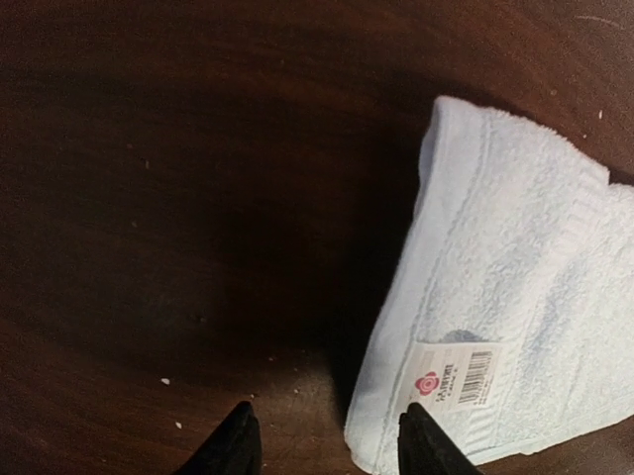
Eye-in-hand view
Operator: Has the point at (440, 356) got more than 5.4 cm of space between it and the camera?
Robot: yep
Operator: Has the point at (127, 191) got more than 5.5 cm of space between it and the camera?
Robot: yep
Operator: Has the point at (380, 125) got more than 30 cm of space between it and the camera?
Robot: nope
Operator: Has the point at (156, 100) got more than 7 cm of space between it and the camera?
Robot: yep
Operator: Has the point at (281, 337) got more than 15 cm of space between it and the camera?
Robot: nope
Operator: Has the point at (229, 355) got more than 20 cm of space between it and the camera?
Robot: nope
